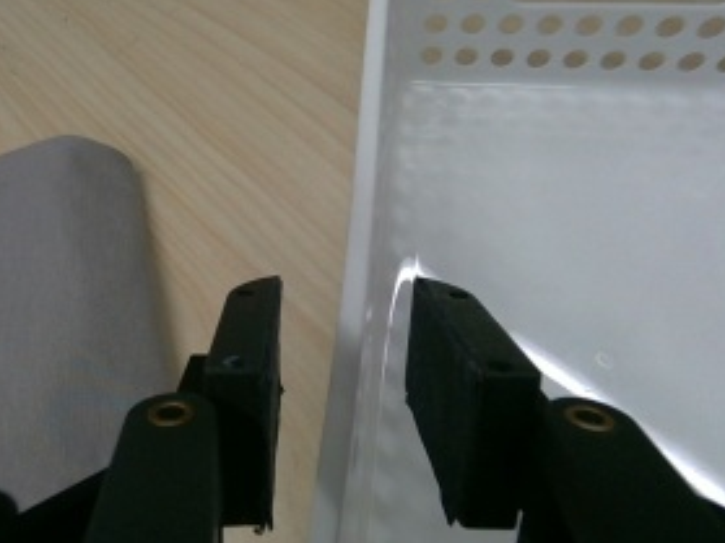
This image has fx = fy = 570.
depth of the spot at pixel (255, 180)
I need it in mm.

Around 230 millimetres

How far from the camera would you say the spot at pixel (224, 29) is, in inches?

Around 10.5 inches

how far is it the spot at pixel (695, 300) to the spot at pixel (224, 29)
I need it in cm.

Around 22.6 centimetres

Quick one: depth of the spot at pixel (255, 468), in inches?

Around 2.9 inches

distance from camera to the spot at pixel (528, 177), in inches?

Around 8.8 inches

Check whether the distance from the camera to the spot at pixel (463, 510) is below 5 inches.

Yes

